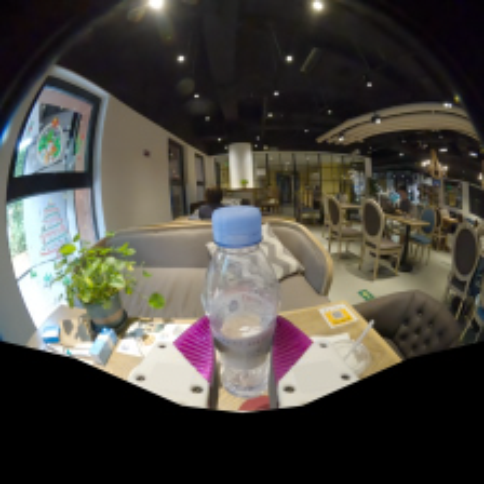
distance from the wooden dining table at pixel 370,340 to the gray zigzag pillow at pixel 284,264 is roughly 82.5 cm
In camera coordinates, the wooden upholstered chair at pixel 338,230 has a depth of 268.6 cm.
